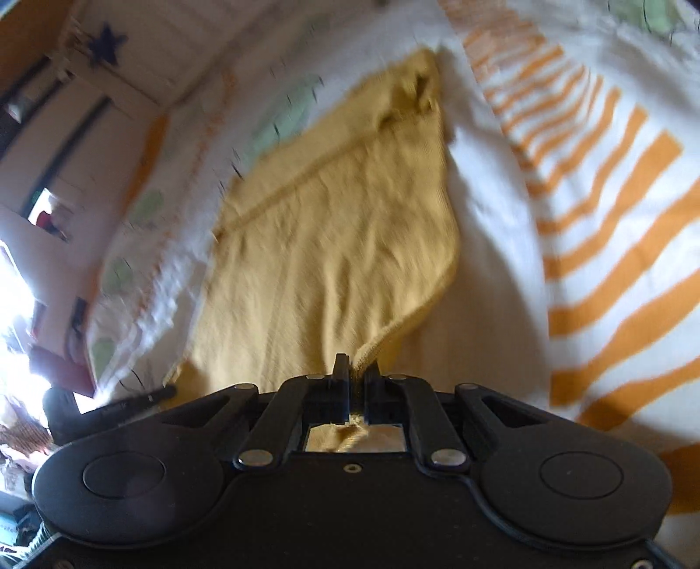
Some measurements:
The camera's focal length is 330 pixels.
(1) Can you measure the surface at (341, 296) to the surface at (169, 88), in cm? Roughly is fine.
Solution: 159 cm
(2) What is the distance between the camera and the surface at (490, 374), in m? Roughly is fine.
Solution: 0.15 m
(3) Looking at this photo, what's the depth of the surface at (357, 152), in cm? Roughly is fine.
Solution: 33 cm
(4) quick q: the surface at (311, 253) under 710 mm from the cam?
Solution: Yes
